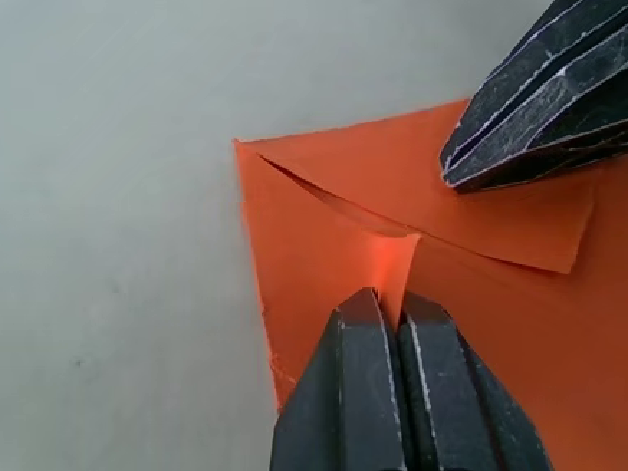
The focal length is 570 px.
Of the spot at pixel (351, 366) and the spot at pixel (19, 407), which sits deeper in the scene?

Of the spot at pixel (351, 366) and the spot at pixel (19, 407), the one sitting further away is the spot at pixel (19, 407).

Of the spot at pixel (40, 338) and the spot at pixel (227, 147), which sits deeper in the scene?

Of the spot at pixel (40, 338) and the spot at pixel (227, 147), the one sitting further away is the spot at pixel (227, 147).

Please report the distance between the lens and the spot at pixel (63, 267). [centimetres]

The spot at pixel (63, 267) sits 11.5 centimetres from the camera.

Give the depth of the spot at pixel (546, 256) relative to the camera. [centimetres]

The spot at pixel (546, 256) sits 11.3 centimetres from the camera.

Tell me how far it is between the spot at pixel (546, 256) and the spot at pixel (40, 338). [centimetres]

The distance of the spot at pixel (546, 256) from the spot at pixel (40, 338) is about 10.0 centimetres.

